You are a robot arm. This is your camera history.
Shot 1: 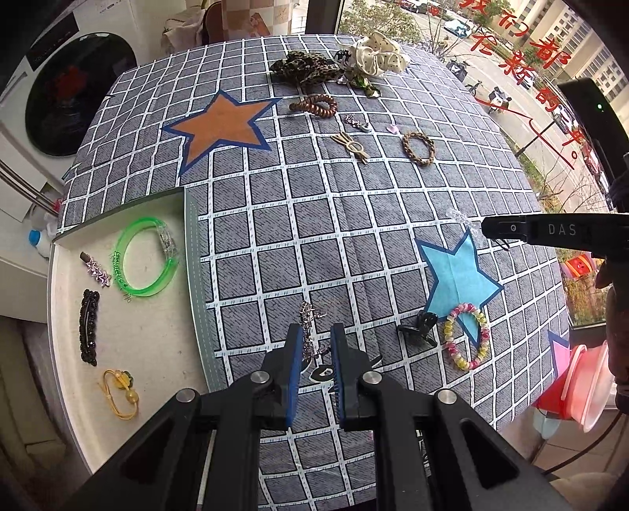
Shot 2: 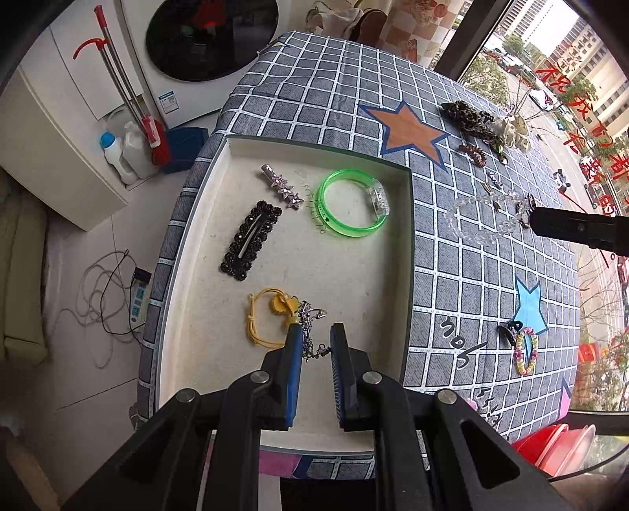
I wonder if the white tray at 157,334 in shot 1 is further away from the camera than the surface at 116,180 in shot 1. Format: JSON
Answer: {"estimate": false}
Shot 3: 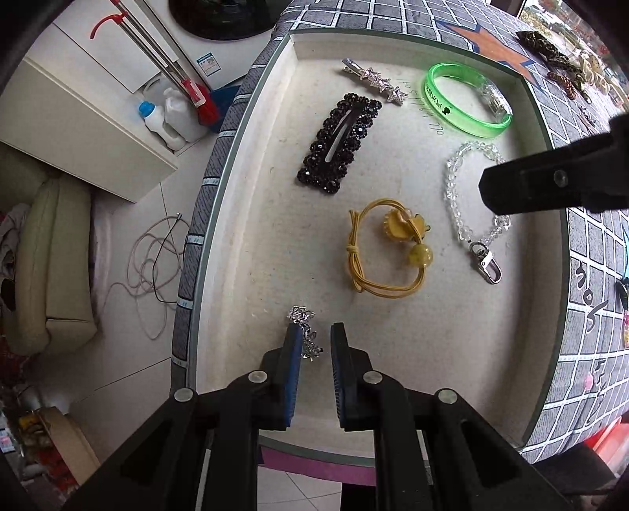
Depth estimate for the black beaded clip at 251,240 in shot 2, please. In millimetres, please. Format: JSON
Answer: {"estimate_mm": 225}
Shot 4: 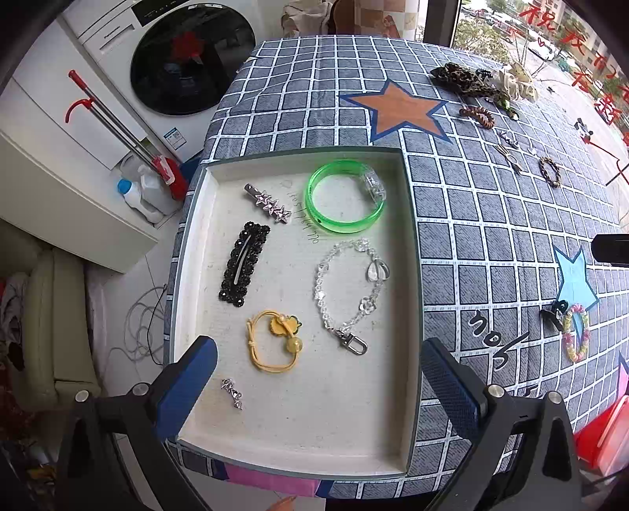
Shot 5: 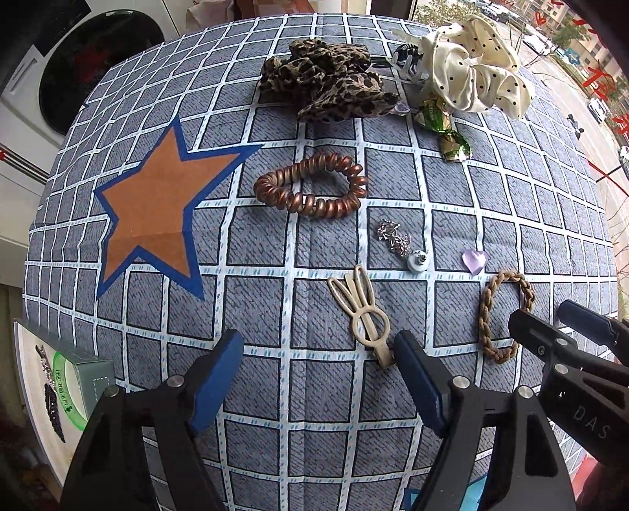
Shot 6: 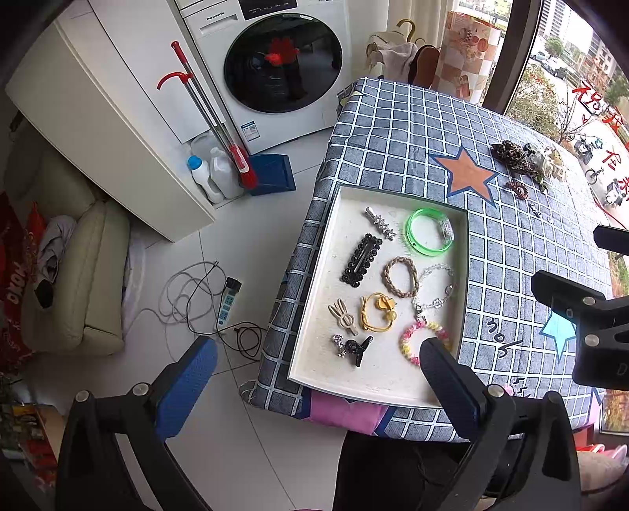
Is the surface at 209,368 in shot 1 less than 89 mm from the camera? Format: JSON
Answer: {"estimate": false}
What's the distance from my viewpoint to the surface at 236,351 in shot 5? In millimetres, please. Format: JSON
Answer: {"estimate_mm": 102}
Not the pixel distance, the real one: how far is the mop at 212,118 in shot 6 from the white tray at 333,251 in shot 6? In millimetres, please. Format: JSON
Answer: {"estimate_mm": 904}
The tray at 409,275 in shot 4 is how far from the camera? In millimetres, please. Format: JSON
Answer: {"estimate_mm": 200}
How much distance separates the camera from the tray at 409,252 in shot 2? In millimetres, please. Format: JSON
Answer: {"estimate_mm": 223}
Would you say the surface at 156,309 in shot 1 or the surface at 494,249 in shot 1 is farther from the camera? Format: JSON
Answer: {"estimate": "surface at 494,249 in shot 1"}
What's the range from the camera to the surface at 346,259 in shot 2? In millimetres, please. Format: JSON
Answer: {"estimate_mm": 239}
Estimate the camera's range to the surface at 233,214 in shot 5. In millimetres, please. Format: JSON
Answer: {"estimate_mm": 137}
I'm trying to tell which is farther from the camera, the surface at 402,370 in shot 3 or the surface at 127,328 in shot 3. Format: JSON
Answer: {"estimate": "surface at 127,328 in shot 3"}
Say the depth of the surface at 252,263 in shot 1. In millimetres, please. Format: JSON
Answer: {"estimate_mm": 212}
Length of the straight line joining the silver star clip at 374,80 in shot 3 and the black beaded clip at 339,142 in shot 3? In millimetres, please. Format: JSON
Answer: {"estimate_mm": 68}
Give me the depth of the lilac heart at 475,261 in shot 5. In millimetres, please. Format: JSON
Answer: {"estimate_mm": 127}
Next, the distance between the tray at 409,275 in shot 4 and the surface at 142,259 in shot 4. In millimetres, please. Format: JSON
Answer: {"estimate_mm": 1143}
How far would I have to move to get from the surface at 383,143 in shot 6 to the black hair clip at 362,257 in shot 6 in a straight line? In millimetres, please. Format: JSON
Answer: {"estimate_mm": 245}
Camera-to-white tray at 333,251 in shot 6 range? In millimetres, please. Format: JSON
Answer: {"estimate_mm": 362}
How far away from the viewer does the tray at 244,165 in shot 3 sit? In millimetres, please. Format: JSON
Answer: {"estimate_mm": 136}
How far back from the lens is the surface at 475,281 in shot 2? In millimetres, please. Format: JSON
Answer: {"estimate_mm": 260}
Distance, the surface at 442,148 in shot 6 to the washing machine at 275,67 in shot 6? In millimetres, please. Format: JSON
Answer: {"estimate_mm": 760}
